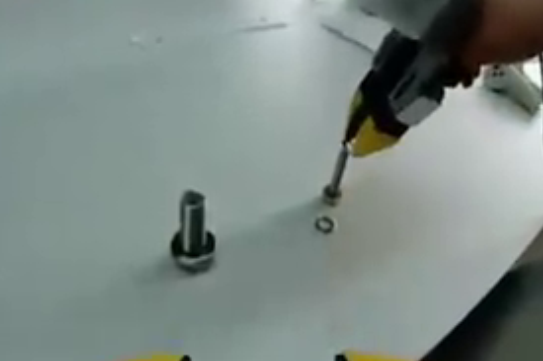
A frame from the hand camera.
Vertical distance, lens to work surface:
27.8 cm
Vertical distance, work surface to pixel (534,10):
23.9 cm
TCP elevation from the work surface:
16.0 cm
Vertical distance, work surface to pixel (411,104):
14.3 cm
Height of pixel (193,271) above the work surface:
0.0 cm
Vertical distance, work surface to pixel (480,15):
21.9 cm
